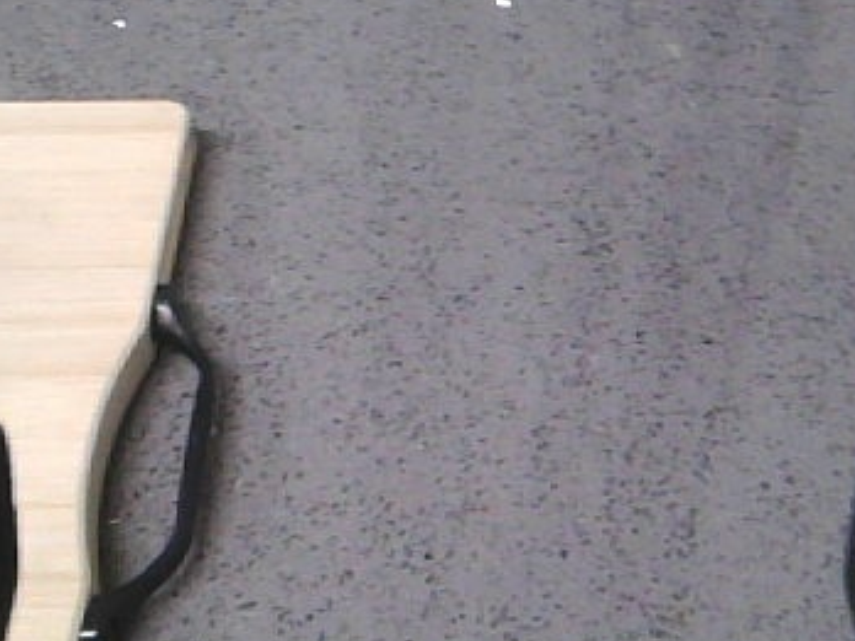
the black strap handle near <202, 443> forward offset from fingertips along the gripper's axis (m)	0.18
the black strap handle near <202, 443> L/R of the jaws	left
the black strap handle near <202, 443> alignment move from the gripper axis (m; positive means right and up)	-0.07, -0.11
